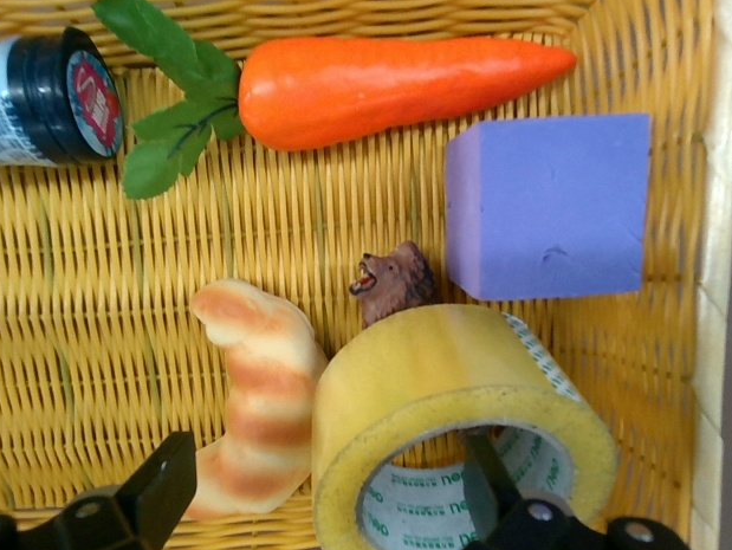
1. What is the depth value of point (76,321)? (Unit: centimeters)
Point (76,321) sits about 22 centimeters away.
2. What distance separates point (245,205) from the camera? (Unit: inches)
Around 8 inches.
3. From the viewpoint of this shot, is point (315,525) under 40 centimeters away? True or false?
True
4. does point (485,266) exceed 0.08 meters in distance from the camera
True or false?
True
